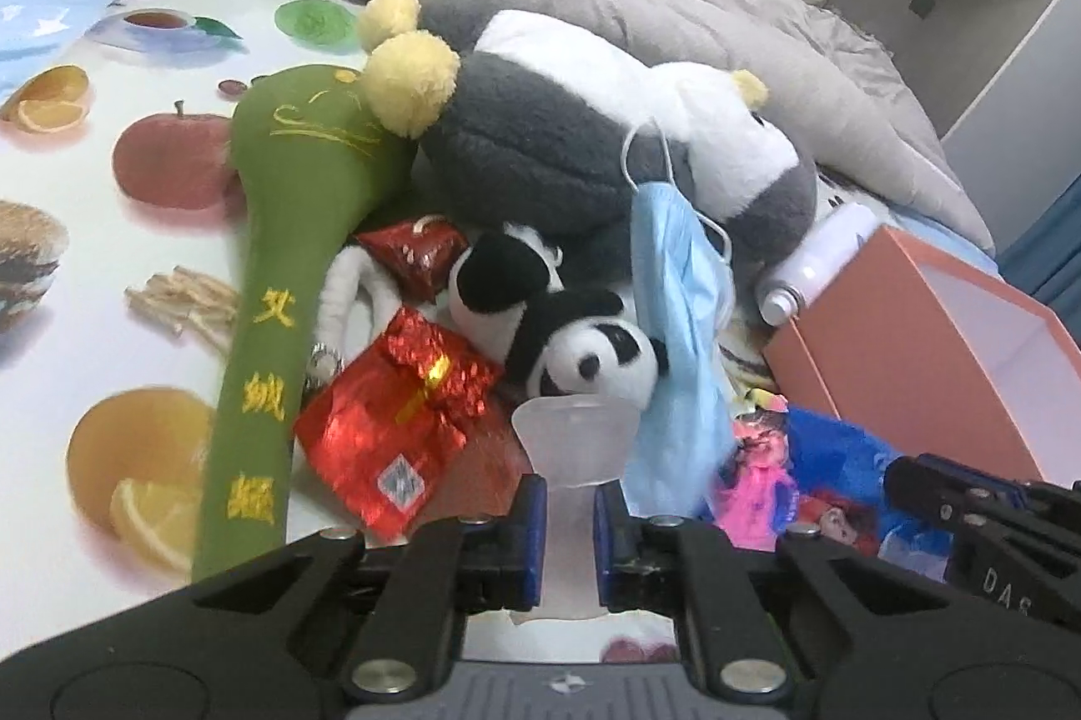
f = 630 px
**Depth reading at the panda plush located at (555, 339)? Use a full sentence.**
The camera sees the panda plush located at (555, 339) at a depth of 249 millimeters.

**Grasp planning: width of the panda plush located at (555, 339)? Use a full sentence.**
The true width of the panda plush located at (555, 339) is 52 millimeters.

**distance the red foil packet located at (384, 433) and the panda plush located at (555, 339)
Use a full sentence.**
The distance of the red foil packet located at (384, 433) from the panda plush located at (555, 339) is about 77 millimeters.

**How far is the red foil packet located at (384, 433) from me, looking through this camera? Use a full sentence.**
The photo places the red foil packet located at (384, 433) at a depth of 221 millimeters.

**Estimate the actual length of the panda plush located at (555, 339). Use a full sentence.**
From one end to the other, the panda plush located at (555, 339) is roughly 95 millimeters.

